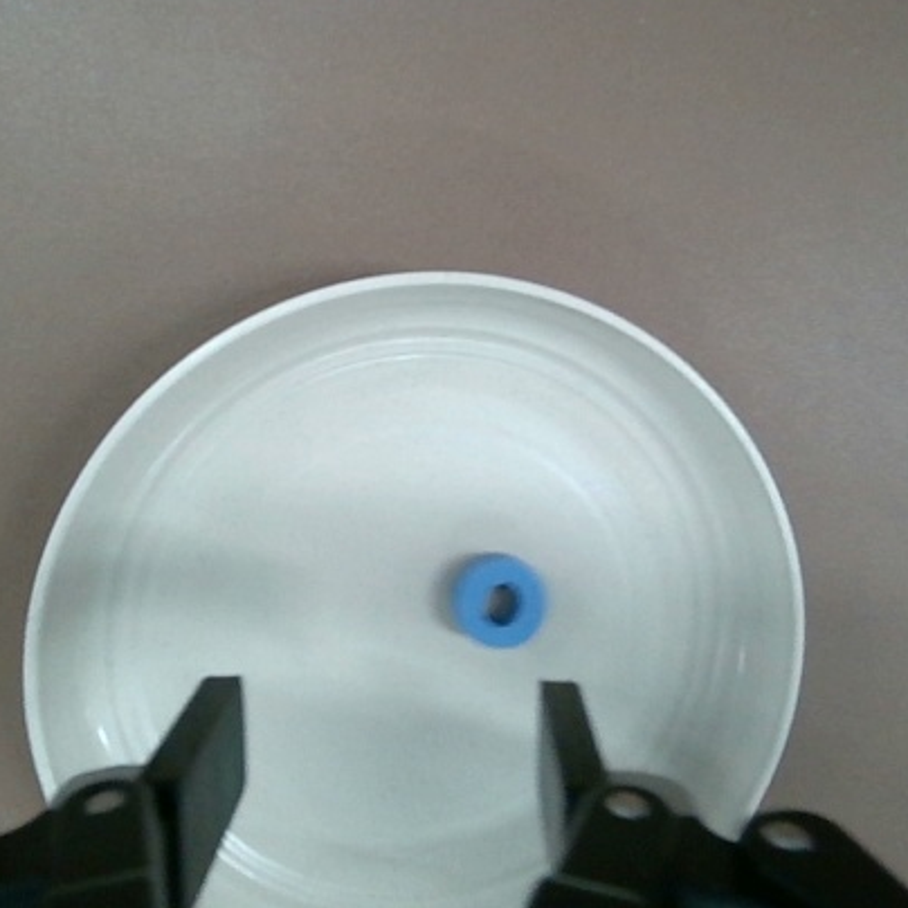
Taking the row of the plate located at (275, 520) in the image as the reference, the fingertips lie below it.
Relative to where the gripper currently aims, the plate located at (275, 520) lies 3.5 centimeters to the left and 2.3 centimeters up.
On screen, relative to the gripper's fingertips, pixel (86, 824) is lower.
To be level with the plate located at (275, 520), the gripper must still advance 6.9 centimeters.
